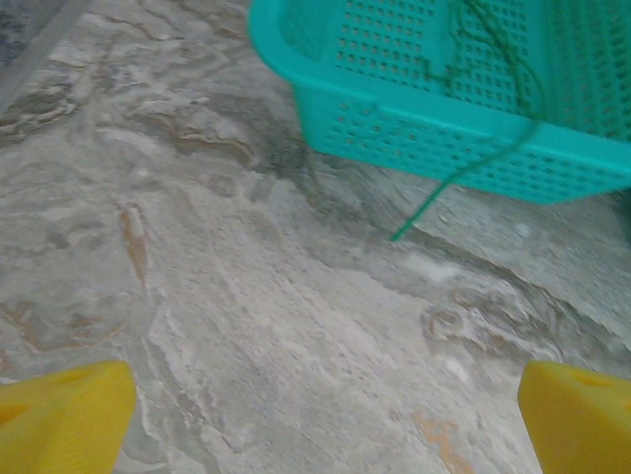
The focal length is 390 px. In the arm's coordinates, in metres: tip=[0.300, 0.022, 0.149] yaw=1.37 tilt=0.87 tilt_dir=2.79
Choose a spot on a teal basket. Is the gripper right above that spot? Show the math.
Teal basket: at (394, 128)
Where the gripper would land: (283, 395)
Offset right in the image ≈ 0.050 m
Offset up in the image ≈ 0.133 m
Image right, in the arm's axes = (cos(yaw), sin(yaw)) = (cos(1.37), sin(1.37)) = (0.199, 0.980)
Image up, in the arm's axes = (-sin(yaw), cos(yaw)) = (-0.980, 0.199)
Move = offset right × image right + offset up × image up = 0.050 × (0.199, 0.980) + 0.133 × (-0.980, 0.199) = (-0.120, 0.075) m
Target = tip + move = (0.300, 0.022) + (-0.120, 0.075) = (0.180, 0.097) m
Distance to move = √((-0.120)² + 0.075²) = 0.142 m
Lined up (within 0.02 m)? 0.142 ≥ 0.02, so no
